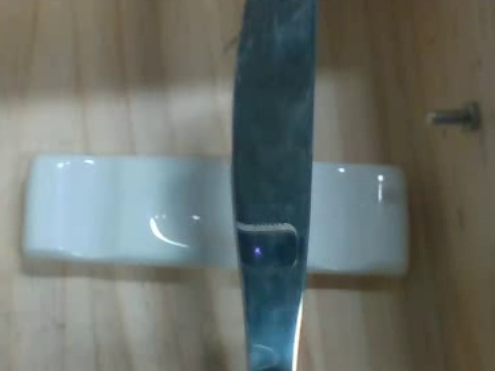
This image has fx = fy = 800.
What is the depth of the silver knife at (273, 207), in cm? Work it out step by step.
True size ≈ 1.6 cm
Edge pixels: (234, 206), (310, 208)
Apparent size = √((310 − 234)² + (208 − 206)²) = 76 px
Depth = focal length × true size ÷ apparent size = 800 × 1.6 ÷ 76 = 16.8 cm
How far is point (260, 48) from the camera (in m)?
0.172
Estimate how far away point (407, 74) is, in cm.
25.1
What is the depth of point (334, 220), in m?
0.244
